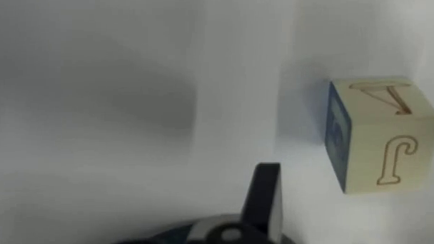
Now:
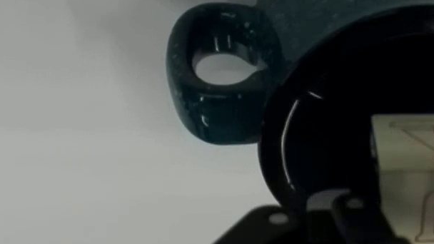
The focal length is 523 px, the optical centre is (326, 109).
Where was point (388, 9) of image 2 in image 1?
out of view
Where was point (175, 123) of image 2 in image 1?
out of view
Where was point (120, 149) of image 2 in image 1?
out of view
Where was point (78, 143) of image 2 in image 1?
out of view
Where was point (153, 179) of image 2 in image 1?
out of view
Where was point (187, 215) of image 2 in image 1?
out of view
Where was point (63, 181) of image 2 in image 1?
out of view
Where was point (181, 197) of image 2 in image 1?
out of view
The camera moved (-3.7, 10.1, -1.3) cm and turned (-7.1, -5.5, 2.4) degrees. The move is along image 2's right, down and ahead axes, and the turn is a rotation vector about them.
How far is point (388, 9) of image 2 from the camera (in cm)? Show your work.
Match in image 1: out of view, so can't triangulate
Depth by eye ≈ 15.7 cm
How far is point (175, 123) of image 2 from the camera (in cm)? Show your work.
Match in image 1: out of view, so can't triangulate
Depth by eye ≈ 28.1 cm
